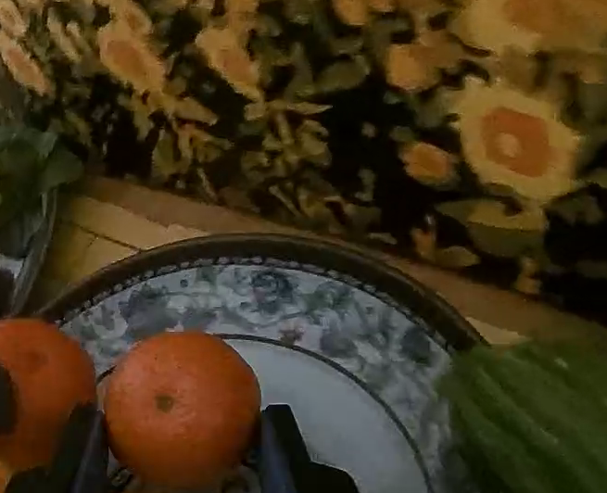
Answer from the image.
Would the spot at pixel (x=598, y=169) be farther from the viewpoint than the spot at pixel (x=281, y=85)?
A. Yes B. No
B.

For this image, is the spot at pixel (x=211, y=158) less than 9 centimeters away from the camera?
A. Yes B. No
B.

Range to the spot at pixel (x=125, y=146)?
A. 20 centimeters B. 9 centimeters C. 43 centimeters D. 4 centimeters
A.

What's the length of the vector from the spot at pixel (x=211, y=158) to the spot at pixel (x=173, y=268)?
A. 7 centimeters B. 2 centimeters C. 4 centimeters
C.

